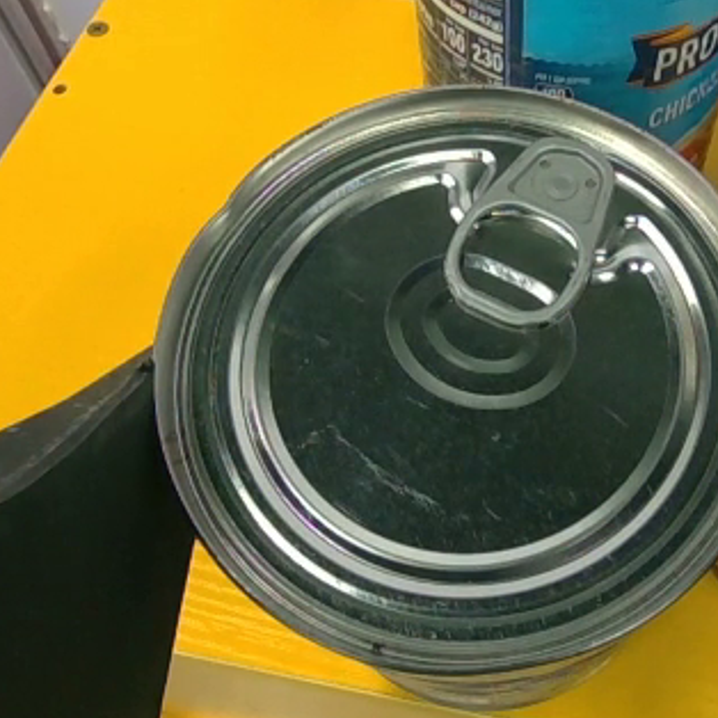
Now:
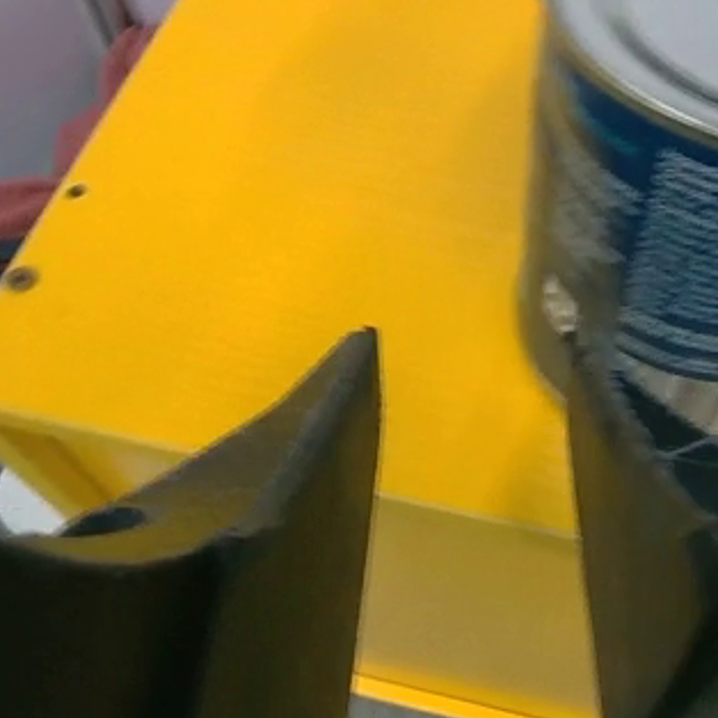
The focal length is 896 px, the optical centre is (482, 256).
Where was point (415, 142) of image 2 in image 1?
hidden
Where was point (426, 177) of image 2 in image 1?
hidden
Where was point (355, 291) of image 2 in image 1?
hidden
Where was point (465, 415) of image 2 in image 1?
hidden
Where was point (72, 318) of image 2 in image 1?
out of view
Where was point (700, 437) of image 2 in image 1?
on the gripper
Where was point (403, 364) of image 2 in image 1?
hidden
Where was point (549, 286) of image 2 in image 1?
hidden
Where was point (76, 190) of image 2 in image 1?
out of view
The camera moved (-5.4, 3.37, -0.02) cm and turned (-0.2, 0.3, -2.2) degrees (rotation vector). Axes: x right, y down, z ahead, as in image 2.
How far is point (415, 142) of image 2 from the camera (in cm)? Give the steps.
Same point in image 1: hidden, so can't triangulate
Estimated depth ≈ 27.1 cm
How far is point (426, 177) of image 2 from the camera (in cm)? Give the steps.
Same point in image 1: hidden, so can't triangulate
Estimated depth ≈ 26.4 cm
